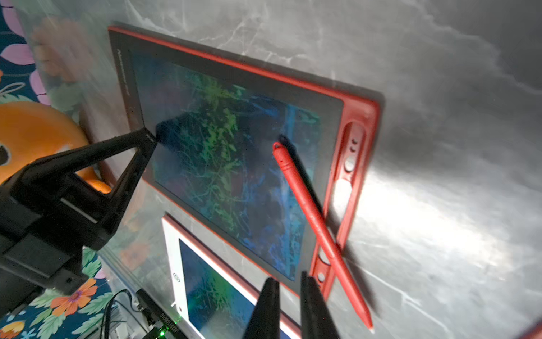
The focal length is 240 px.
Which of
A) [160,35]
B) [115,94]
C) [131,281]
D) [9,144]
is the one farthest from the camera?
[131,281]

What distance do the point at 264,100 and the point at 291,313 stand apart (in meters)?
0.158

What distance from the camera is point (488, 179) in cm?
8.9

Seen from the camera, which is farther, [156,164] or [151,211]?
[151,211]

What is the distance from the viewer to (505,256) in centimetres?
9.5

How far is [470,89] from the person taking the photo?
3.20 inches

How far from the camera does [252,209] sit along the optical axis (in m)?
0.171

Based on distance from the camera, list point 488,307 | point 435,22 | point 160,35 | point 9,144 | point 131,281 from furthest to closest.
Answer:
1. point 131,281
2. point 9,144
3. point 160,35
4. point 488,307
5. point 435,22

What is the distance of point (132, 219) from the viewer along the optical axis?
1.074ft

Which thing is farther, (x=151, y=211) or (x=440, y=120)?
(x=151, y=211)

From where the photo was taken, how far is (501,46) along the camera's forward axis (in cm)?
7.3

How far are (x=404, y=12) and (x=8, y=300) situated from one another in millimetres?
261

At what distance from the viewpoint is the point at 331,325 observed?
0.072 meters

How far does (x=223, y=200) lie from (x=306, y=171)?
0.271 ft

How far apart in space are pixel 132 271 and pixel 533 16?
0.508m

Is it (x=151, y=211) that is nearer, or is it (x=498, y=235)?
(x=498, y=235)

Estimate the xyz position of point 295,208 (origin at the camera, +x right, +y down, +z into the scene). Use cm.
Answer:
(1.5, 2.1, 14.7)

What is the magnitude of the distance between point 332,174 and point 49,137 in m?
0.330

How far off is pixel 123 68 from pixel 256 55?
14.1 cm

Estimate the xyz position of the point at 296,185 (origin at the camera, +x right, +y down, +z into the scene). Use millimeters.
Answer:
(14, 8, 132)

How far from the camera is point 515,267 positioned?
95 millimetres

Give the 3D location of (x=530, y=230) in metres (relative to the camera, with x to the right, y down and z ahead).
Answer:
(0.095, 0.021, 0.088)

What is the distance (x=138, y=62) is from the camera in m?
0.185
